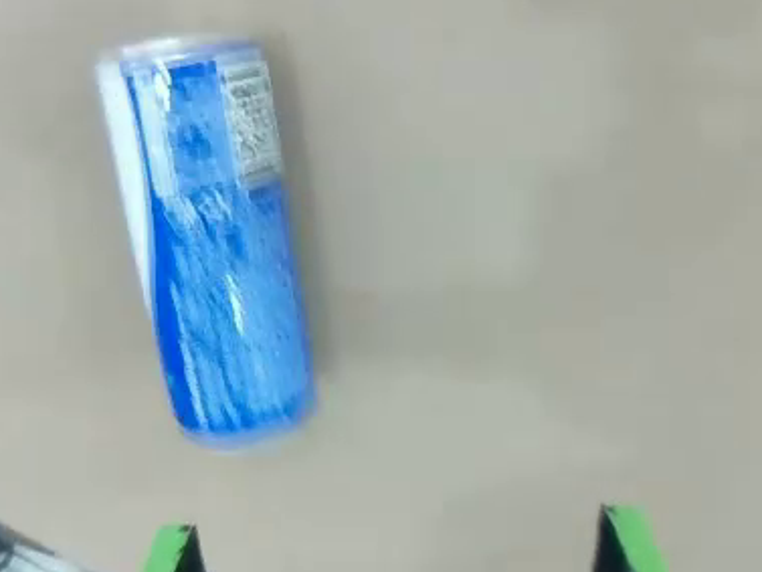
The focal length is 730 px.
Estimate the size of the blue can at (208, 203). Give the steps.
Physical size ≈ 12.6 cm
Endpoints: (176, 40), (256, 436)
Size in the image = √((256 - 176)² + (436 - 40)²) = 404 px
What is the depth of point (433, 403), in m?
0.26
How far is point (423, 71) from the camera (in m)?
0.22
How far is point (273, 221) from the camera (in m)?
0.22
